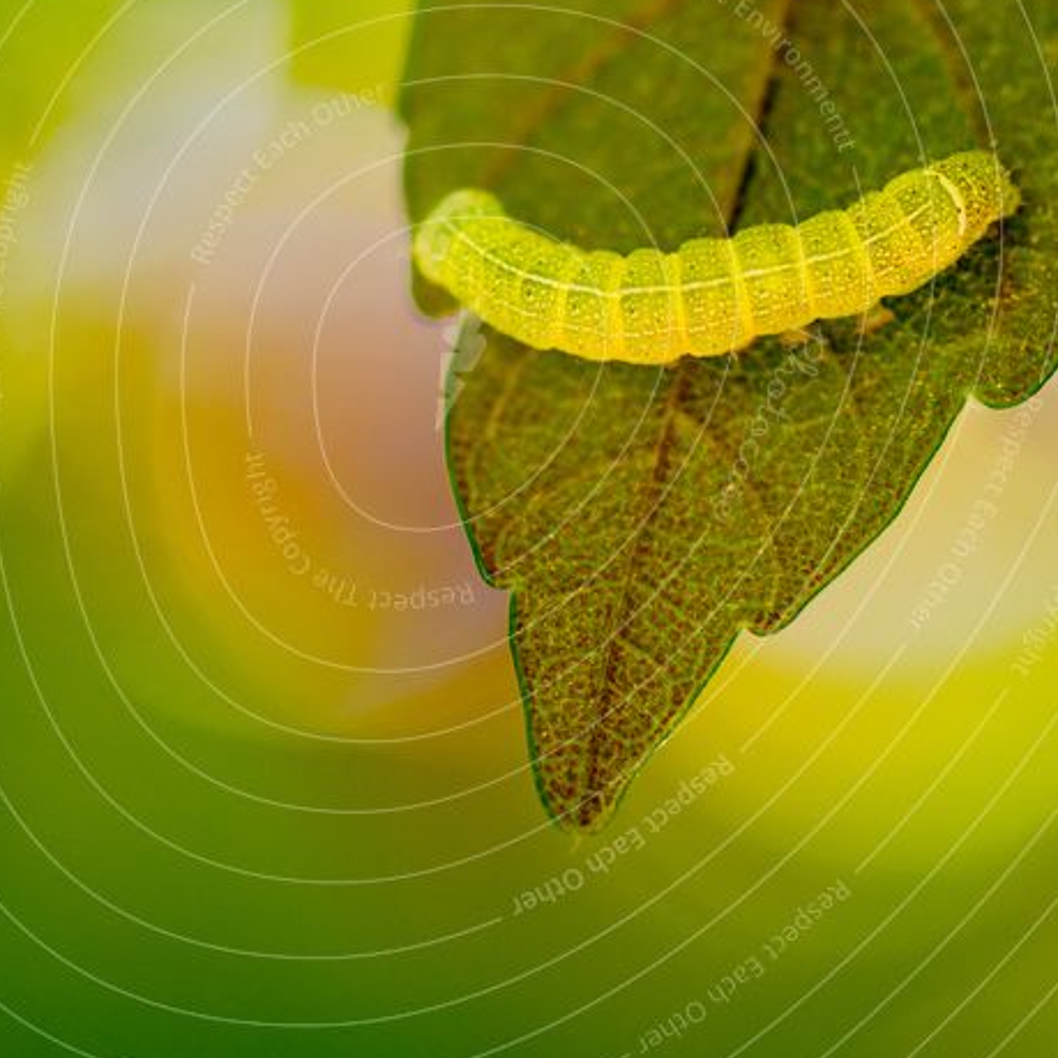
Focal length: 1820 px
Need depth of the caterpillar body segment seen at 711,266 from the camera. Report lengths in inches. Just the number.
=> 2.5
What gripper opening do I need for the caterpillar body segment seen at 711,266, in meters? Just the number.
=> 0.004
